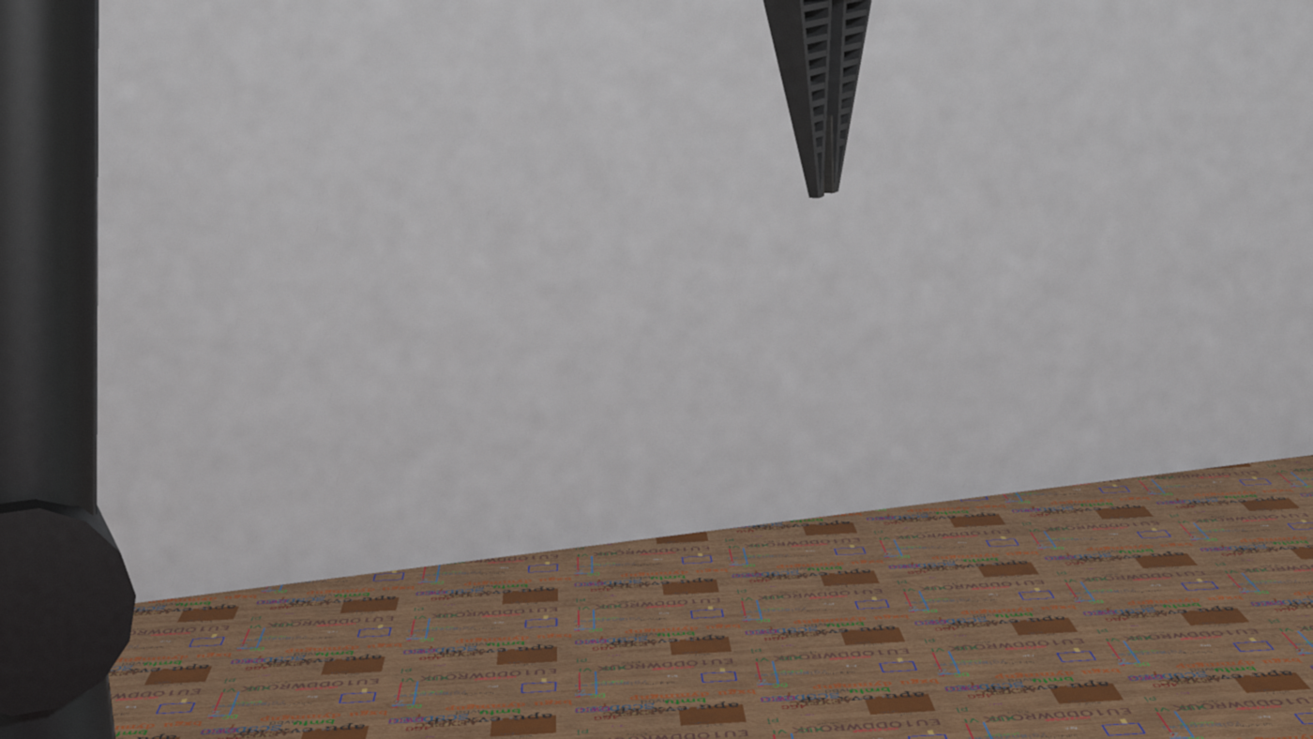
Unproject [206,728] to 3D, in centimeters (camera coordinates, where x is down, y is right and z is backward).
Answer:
(52.6, -65.9, -299.4)

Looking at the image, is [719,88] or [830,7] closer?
[830,7]

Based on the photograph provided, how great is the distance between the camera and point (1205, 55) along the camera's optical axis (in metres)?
3.832

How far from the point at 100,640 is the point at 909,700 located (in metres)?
2.325

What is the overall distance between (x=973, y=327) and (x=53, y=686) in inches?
125.49

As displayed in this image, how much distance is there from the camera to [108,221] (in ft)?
11.106

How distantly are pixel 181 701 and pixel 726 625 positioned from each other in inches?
34.06

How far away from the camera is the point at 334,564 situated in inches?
142.26

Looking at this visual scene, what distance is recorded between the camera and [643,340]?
367.0 centimetres

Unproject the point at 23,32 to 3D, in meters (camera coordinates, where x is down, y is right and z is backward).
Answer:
(-0.119, -0.223, -0.718)

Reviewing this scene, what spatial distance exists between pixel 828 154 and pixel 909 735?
191.5 centimetres

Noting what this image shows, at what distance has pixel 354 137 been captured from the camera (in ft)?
11.347

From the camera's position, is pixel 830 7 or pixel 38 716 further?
pixel 830 7

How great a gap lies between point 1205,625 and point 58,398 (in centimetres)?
271.7

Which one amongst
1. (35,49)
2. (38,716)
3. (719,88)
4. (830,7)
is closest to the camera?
(35,49)

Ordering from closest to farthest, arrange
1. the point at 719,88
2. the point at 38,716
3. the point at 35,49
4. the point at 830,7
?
the point at 35,49 → the point at 38,716 → the point at 830,7 → the point at 719,88

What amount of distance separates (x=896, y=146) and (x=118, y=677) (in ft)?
5.378

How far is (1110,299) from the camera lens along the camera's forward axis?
153.25 inches

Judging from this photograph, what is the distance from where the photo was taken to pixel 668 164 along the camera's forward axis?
3.610m

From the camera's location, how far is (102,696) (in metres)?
0.793

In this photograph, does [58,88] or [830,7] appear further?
[830,7]

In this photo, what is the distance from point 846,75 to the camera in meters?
1.067

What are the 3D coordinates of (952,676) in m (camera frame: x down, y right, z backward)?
(0.460, 0.443, -3.059)
